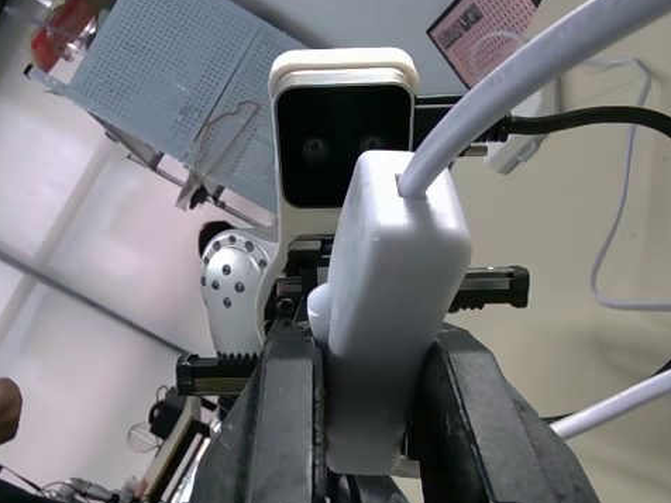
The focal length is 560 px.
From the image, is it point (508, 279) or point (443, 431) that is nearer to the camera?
point (443, 431)

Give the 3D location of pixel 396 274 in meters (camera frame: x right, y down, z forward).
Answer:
(0.008, 0.003, 0.075)

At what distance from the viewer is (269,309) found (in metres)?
0.205

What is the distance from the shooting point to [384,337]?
3.15 inches

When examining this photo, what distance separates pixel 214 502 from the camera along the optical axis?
59mm

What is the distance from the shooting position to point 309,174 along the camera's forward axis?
18.7 centimetres

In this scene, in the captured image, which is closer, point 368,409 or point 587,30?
point 587,30

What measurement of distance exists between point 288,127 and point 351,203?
0.335ft

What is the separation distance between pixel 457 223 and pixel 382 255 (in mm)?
11

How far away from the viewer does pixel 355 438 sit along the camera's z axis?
0.093 meters

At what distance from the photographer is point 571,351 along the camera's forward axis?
1.125ft

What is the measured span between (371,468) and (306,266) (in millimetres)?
97

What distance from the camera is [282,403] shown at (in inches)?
2.64

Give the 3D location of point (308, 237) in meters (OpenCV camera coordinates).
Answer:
(-0.010, -0.005, 0.194)

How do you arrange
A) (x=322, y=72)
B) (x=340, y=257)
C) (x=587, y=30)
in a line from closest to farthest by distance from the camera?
1. (x=587, y=30)
2. (x=340, y=257)
3. (x=322, y=72)

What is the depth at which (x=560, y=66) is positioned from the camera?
6.3 cm

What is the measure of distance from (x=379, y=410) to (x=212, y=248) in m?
0.234

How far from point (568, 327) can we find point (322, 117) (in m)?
0.253

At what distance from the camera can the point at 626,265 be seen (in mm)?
341

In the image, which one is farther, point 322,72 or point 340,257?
point 322,72

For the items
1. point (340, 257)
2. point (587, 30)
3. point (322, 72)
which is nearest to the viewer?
point (587, 30)

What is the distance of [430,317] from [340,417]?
0.025m

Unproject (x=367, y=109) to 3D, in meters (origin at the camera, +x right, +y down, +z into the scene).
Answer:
(0.010, -0.044, 0.177)
